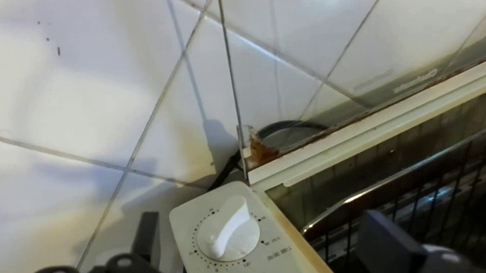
> how wide would u say the round white dial is
Give it in centimeters.
In reality, the round white dial is 3.7 cm wide.
> I'd like the distance from the camera to the round white dial. Give it in centimeters.
In this image, the depth of the round white dial is roughly 23.0 cm.
